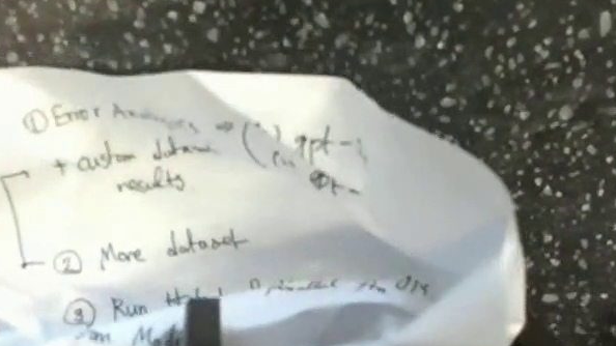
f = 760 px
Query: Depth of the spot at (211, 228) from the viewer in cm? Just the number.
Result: 17.8
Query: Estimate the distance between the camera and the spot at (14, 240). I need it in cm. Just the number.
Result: 18.1
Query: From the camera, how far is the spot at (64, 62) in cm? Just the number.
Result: 16.9
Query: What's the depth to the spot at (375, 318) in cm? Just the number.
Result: 16.4
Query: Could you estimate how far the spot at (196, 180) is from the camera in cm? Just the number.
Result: 17.6
